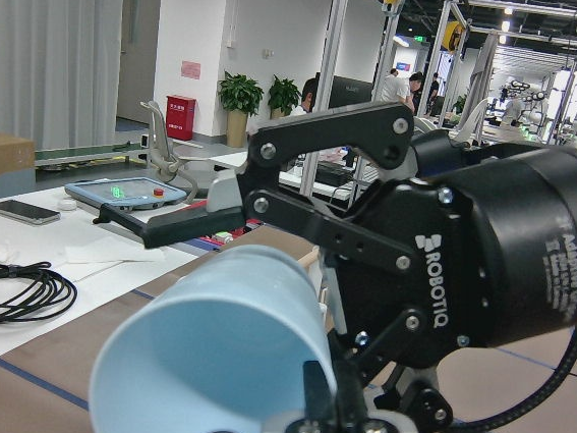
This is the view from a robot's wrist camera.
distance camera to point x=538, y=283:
164 millimetres.
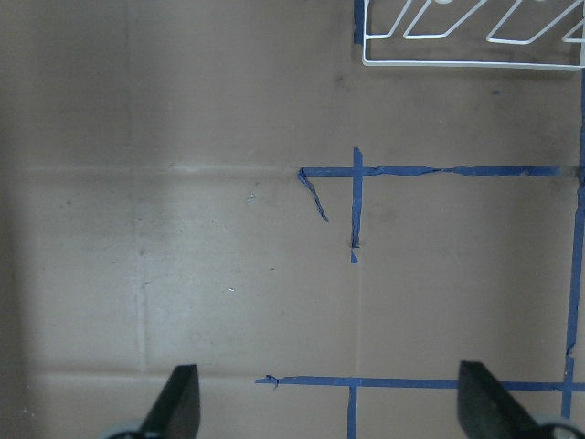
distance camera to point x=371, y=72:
453 millimetres.
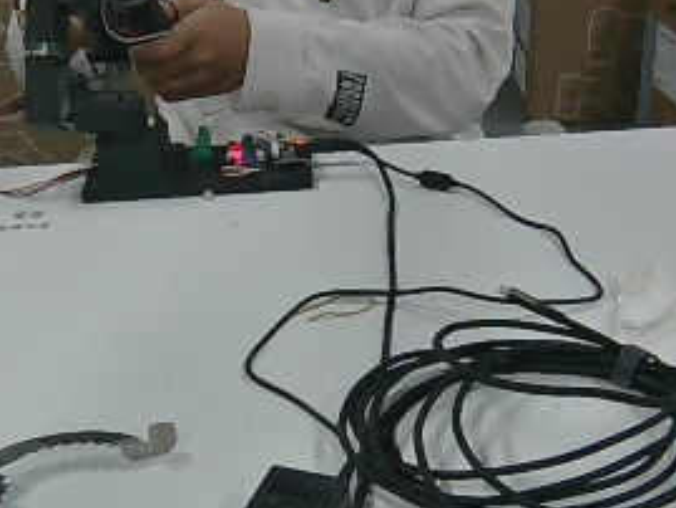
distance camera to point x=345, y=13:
1321 millimetres.
